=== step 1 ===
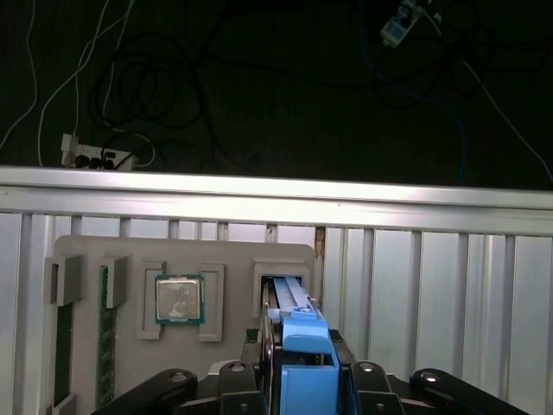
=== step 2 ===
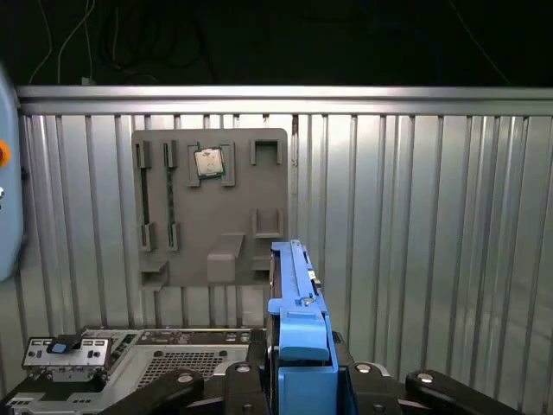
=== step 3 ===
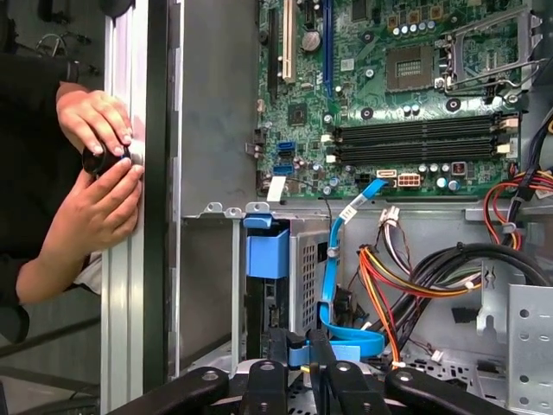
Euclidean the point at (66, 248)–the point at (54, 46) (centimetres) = 194.8
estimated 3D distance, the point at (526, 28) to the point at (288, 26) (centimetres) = 20.5
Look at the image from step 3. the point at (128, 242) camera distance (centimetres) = 48.3
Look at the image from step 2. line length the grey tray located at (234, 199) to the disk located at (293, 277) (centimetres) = 29.4
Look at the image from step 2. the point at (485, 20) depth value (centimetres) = 120.8
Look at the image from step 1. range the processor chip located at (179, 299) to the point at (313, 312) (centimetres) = 14.5
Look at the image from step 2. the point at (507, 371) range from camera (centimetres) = 52.4
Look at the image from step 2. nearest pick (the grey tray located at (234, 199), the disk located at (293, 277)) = disk
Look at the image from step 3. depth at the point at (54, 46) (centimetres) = 187.5
